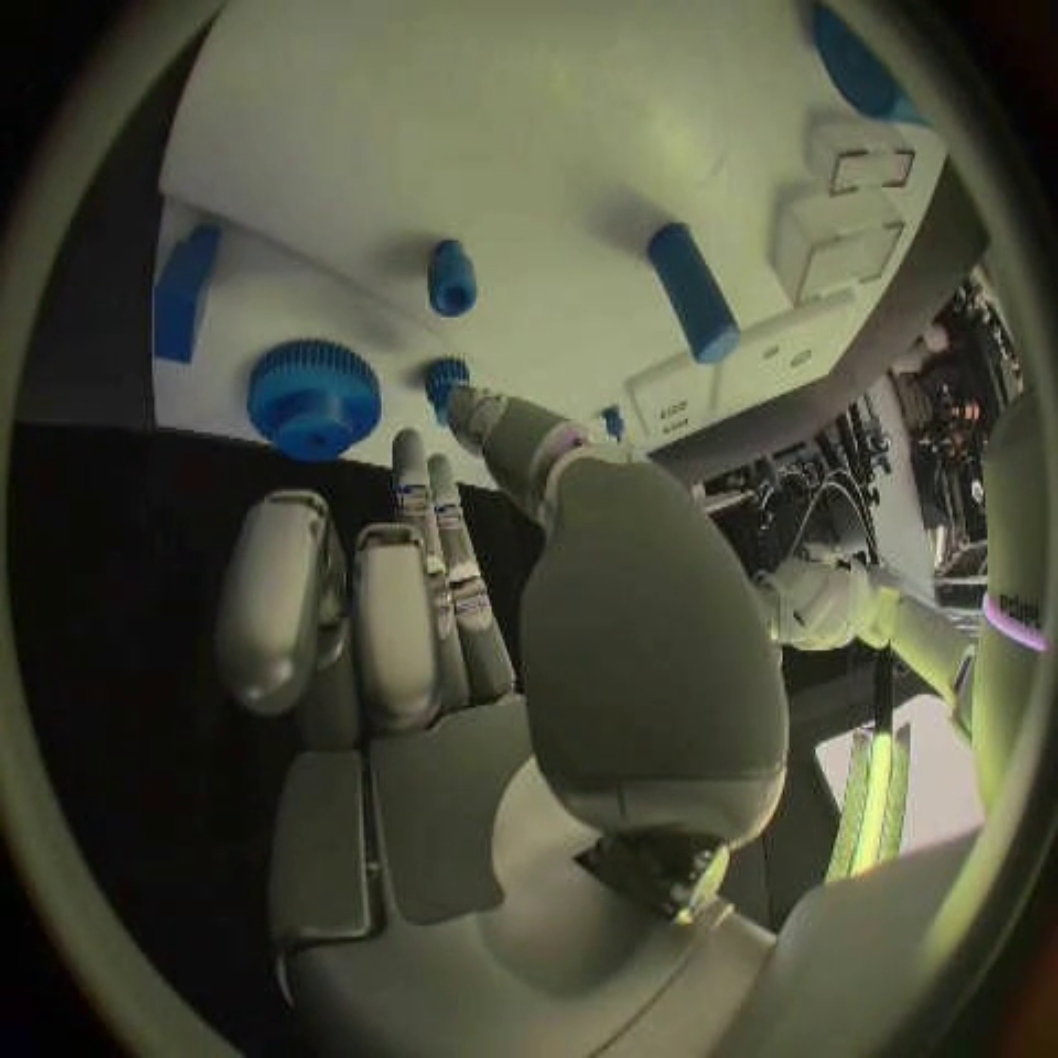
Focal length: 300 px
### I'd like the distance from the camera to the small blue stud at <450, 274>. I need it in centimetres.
6.4

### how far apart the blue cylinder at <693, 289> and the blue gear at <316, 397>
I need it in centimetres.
14.0

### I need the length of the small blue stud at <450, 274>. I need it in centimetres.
1.8

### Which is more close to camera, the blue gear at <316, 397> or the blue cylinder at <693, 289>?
blue cylinder

